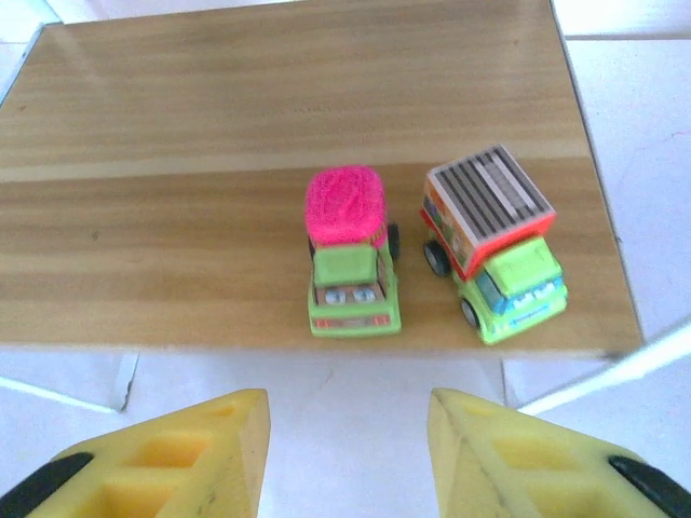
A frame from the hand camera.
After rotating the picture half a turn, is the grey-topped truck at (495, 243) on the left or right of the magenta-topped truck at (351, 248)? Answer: left
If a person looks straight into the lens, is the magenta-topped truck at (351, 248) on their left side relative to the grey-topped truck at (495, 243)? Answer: no
